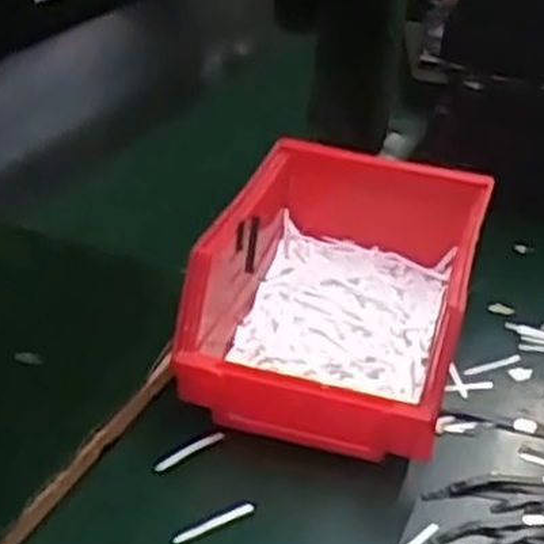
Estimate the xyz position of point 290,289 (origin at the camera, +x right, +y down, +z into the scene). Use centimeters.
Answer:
(0.9, 0.8, 41.6)

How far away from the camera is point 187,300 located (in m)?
0.36

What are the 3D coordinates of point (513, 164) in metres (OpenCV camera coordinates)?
(0.140, -0.062, 0.525)

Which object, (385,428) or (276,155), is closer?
(385,428)

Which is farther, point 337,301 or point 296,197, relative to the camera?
point 296,197

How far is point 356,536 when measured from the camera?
12.97 inches

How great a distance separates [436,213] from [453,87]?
5.19 inches

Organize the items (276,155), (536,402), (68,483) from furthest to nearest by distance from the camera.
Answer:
(276,155), (536,402), (68,483)

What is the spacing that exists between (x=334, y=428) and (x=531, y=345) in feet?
0.46

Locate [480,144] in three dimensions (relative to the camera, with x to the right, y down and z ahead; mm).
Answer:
(122, -75, 530)

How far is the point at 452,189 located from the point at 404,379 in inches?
3.98

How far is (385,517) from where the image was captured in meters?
0.34

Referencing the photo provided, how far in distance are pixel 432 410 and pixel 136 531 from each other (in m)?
0.12

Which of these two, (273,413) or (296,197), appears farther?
(296,197)

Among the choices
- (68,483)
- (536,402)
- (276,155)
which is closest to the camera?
(68,483)

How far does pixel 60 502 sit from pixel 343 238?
19.2 cm

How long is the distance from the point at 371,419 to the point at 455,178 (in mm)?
140

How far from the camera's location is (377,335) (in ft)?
1.29

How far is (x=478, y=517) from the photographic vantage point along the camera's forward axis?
340 millimetres

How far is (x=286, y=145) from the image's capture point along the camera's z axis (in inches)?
17.52

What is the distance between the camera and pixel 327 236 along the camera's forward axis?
0.45 metres

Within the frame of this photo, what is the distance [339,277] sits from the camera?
1.387ft

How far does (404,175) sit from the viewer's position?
0.43 m
